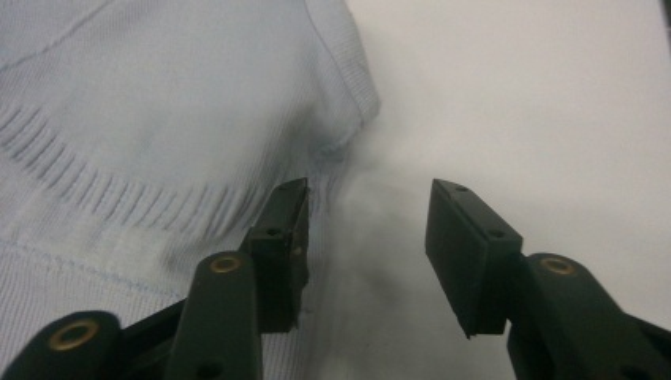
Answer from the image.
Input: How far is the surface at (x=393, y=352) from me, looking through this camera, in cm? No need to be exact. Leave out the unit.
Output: 12
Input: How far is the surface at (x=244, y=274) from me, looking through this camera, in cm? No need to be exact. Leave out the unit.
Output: 6
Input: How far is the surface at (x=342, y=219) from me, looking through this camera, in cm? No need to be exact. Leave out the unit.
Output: 14
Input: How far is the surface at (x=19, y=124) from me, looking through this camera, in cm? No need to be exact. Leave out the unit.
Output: 14
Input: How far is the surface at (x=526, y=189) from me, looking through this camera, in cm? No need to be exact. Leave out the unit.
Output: 14
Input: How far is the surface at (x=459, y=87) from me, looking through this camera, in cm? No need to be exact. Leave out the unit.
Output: 16
